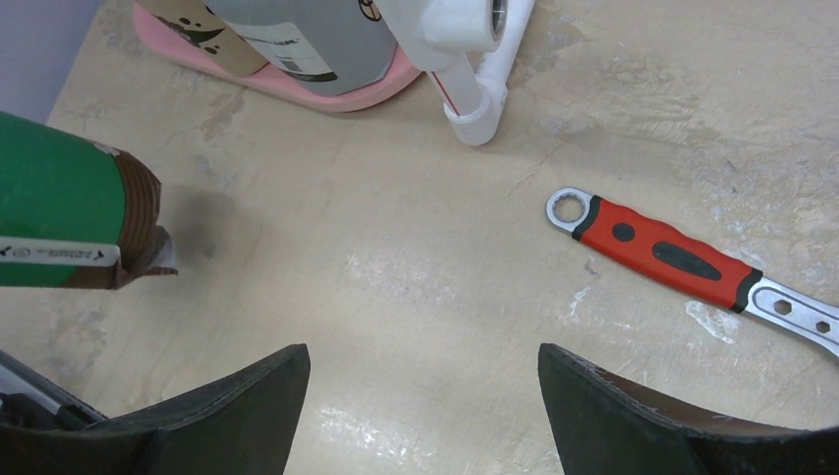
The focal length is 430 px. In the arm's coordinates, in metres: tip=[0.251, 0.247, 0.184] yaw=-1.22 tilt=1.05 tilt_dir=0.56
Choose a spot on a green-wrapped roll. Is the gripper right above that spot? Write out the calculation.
Green-wrapped roll: pixel (82, 237)
Where the gripper would land: (505, 356)
Gap right in the image ~ -0.255 m
Gap up in the image ~ 0.078 m
Image right, in the arm's axes = (cos(yaw), sin(yaw)) = (cos(-1.22), sin(-1.22)) = (0.344, -0.939)
Image up, in the arm's axes = (-sin(yaw), cos(yaw)) = (0.939, 0.344)
Move = gap right * image right + gap up * image up = -0.255 * (0.344, -0.939) + 0.078 * (0.939, 0.344) = (-0.014, 0.266) m
Target = tip + move = (0.251, 0.247) + (-0.014, 0.266) = (0.237, 0.513) m
Length of the move = sqrt((-0.014)**2 + 0.266**2) = 0.266 m
Lined up (within 0.02 m)? 0.266 >= 0.02, so no
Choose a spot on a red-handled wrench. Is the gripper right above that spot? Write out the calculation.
Red-handled wrench: pixel (642, 242)
Where the gripper would land: (505, 356)
Gap right in the image ~ 0.096 m
Gap up in the image ~ 0.069 m
Image right, in the arm's axes = (cos(yaw), sin(yaw)) = (cos(-1.22), sin(-1.22)) = (0.344, -0.939)
Image up, in the arm's axes = (-sin(yaw), cos(yaw)) = (0.939, 0.344)
Move = gap right * image right + gap up * image up = 0.096 * (0.344, -0.939) + 0.069 * (0.939, 0.344) = (0.098, -0.066) m
Target = tip + move = (0.251, 0.247) + (0.098, -0.066) = (0.349, 0.181) m
Length of the move = sqrt(0.098**2 + (-0.066)**2) = 0.118 m
Lined up (within 0.02 m)? 0.118 >= 0.02, so no
